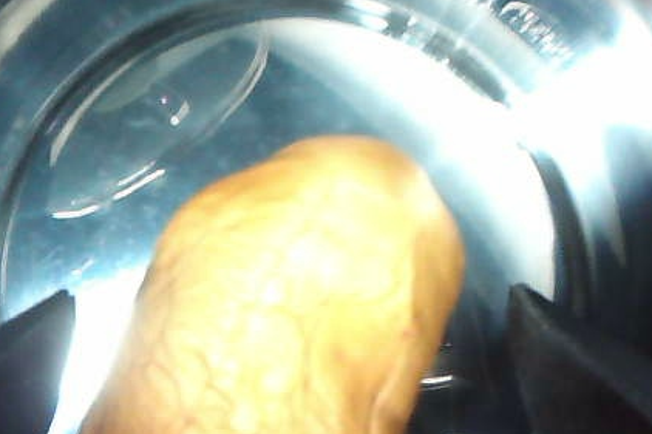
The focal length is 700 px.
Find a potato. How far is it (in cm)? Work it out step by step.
Pixel: (298, 295)
Edges: (137, 300), (414, 398)
Apparent span = sqrt((414 - 137)^2 + (398 - 300)^2) = 294 px
True span: about 4.1 cm
Distance = focal length * true span / apparent span = 700 * 4.1 / 294 = 9.8 cm
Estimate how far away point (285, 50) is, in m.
0.166
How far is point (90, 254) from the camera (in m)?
0.164
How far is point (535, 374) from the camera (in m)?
0.113
